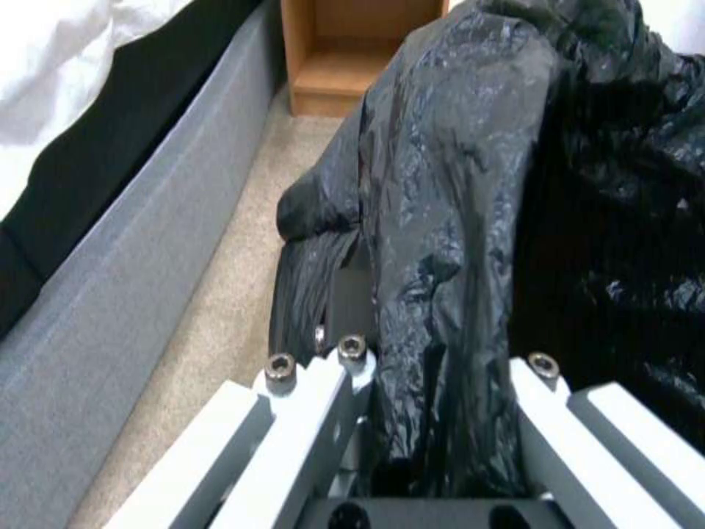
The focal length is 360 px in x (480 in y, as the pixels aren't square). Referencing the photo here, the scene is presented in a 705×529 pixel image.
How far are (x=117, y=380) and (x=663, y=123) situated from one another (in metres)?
0.59

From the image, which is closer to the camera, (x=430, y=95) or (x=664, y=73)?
(x=430, y=95)

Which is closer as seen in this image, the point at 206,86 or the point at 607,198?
the point at 607,198

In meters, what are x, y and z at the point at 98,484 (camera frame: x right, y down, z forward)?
(-0.333, 0.219, 0.468)

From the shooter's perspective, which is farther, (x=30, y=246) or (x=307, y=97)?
(x=307, y=97)

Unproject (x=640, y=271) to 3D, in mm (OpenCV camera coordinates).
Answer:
(142, 3, 176)

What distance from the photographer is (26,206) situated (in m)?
0.38

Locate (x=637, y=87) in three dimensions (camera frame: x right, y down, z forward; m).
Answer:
(0.120, -0.055, 0.150)

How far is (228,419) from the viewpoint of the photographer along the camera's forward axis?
0.09 m

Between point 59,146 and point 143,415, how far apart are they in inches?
11.50

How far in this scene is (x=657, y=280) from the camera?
17.5 cm

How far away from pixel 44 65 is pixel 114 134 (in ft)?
0.62

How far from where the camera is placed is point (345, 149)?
0.16 m

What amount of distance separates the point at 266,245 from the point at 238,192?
13.7 cm

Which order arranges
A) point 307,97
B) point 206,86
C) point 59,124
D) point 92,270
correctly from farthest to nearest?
point 307,97 > point 206,86 > point 92,270 > point 59,124

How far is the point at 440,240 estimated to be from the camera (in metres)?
0.11

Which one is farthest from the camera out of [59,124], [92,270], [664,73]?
[92,270]

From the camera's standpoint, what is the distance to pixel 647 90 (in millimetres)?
151

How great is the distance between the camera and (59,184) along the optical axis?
414 millimetres

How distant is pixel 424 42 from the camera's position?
0.412 ft

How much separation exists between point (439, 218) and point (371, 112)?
5.3cm

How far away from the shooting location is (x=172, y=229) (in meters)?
0.58

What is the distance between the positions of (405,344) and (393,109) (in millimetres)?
64
